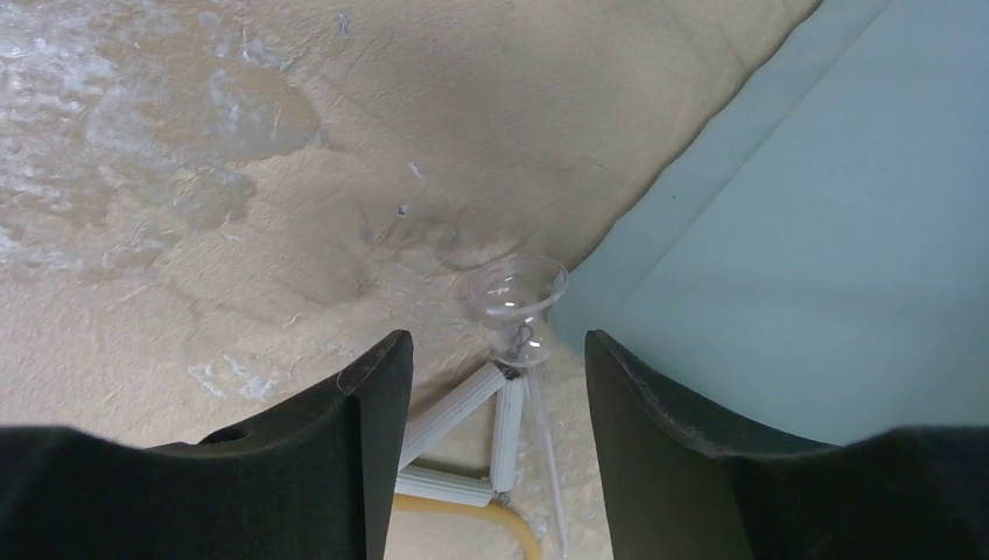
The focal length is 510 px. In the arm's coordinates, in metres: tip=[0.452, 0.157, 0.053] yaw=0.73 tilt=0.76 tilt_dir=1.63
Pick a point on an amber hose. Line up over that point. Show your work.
Amber hose: at (492, 512)
Where the gripper would land: (445, 302)
Gap right in the image ≈ 0.020 m
Gap up in the image ≈ -0.107 m
Image right, in the arm's axes = (cos(yaw), sin(yaw)) = (cos(0.73), sin(0.73)) = (0.745, 0.667)
Image up, in the arm's axes = (-sin(yaw), cos(yaw)) = (-0.667, 0.745)
Move = gap right × image right + gap up × image up = 0.020 × (0.745, 0.667) + (-0.107) × (-0.667, 0.745) = (0.086, -0.066) m
Goal = tip + move = (0.452, 0.157) + (0.086, -0.066) = (0.538, 0.091) m
Distance to move = √(0.086² + (-0.066)²) = 0.108 m
Lined up already (within 0.02 m)? 0.108 ≥ 0.02, so no
